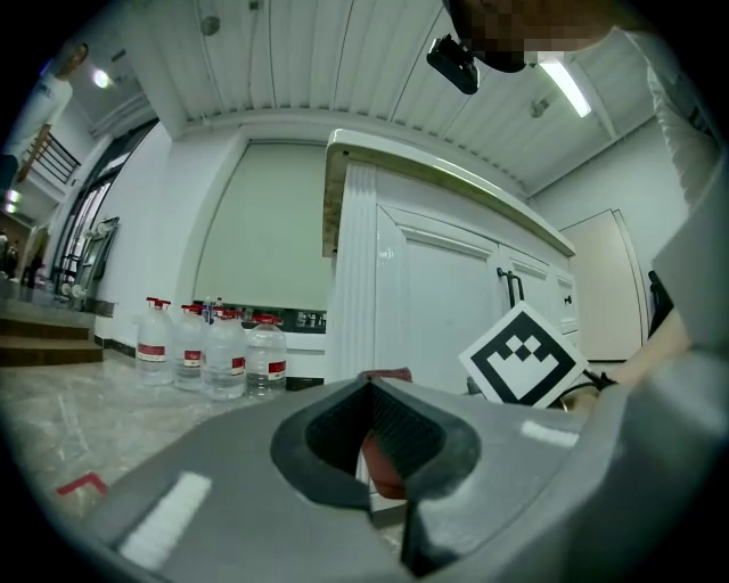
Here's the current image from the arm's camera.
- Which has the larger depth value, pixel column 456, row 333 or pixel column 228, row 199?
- Pixel column 228, row 199
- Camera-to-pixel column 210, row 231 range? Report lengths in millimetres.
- Roughly 1271mm
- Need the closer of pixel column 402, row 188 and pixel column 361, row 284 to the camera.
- Pixel column 361, row 284
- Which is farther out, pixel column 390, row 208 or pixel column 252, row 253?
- Pixel column 252, row 253
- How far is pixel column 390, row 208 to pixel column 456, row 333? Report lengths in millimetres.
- Roughly 226mm
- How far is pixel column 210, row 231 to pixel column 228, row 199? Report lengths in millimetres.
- Roughly 390mm
